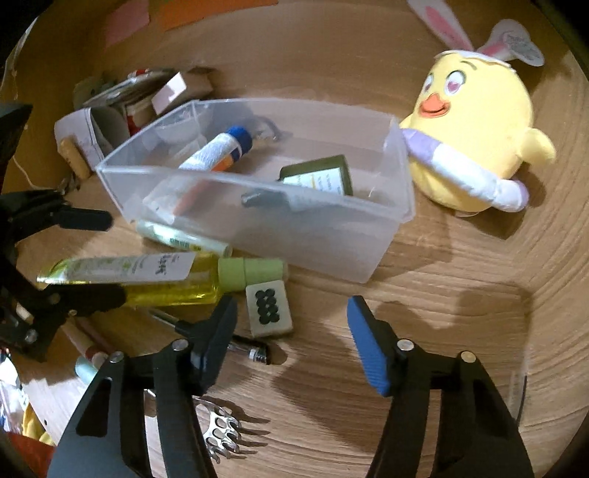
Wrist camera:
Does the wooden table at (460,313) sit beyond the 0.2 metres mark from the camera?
no
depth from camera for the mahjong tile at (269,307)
0.132 metres
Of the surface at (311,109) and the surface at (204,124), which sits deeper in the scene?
the surface at (204,124)
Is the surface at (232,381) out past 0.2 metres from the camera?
no
